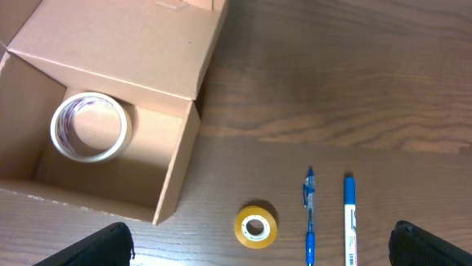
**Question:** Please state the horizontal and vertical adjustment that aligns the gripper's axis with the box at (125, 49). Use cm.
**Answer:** 14.7 left; 4.7 up

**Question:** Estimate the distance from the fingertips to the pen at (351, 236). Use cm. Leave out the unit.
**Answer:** 31.6

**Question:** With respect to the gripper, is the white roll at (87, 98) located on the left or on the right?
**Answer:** left

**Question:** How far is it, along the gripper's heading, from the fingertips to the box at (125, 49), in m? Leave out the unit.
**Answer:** 0.232

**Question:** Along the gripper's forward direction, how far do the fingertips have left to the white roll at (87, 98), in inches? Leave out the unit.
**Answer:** 10.3

